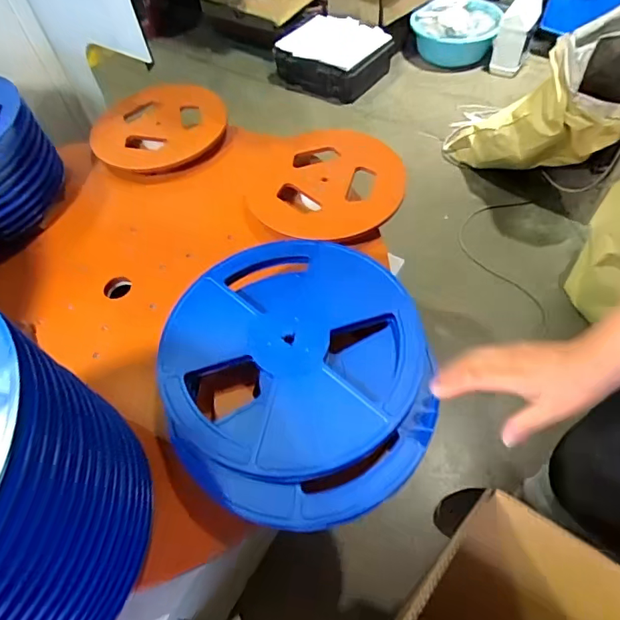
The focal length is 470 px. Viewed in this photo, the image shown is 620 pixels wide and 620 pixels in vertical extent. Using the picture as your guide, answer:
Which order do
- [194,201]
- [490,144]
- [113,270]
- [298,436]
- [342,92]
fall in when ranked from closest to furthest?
[298,436] < [113,270] < [194,201] < [490,144] < [342,92]

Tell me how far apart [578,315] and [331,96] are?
1.256 m

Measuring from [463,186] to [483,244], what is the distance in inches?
10.25

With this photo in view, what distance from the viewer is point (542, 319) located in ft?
4.389

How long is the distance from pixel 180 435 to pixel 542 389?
0.376 meters

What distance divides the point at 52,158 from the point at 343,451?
0.774 m

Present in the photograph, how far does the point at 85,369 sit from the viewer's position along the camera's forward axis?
678 mm

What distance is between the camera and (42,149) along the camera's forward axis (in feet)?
2.809

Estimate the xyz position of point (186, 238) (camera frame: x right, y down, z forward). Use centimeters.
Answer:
(-22.0, -12.8, 83.4)

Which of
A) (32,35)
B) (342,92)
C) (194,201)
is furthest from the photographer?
(342,92)

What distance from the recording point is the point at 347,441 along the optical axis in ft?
1.675

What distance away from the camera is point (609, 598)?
51.6 centimetres

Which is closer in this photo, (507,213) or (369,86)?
(507,213)

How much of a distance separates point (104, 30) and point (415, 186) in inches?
41.78

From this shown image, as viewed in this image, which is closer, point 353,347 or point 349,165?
point 353,347

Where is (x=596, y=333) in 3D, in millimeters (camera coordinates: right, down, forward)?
(255, 21, 419)

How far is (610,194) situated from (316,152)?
0.749m

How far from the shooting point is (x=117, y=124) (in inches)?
37.44

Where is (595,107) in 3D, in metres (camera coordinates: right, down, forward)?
(0.675, -0.478, 1.110)

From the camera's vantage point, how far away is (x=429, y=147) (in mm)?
1684

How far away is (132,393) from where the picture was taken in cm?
69.7

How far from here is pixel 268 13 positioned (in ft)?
6.736

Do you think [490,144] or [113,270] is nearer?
[113,270]
